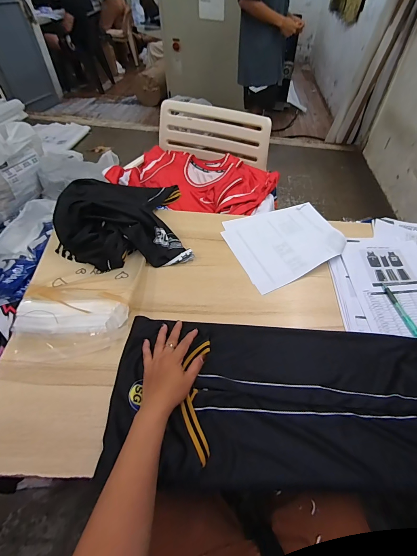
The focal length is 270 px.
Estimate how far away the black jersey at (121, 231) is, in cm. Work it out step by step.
Edge pixels: (56, 250), (192, 251)
True span: about 32.6 cm
Span in the image = sqrt((192 - 56)^2 + (251 - 250)^2) = 136 px
Distance = focal length * true span / span in the image = 270 * 32.6 / 136 = 64.7 cm
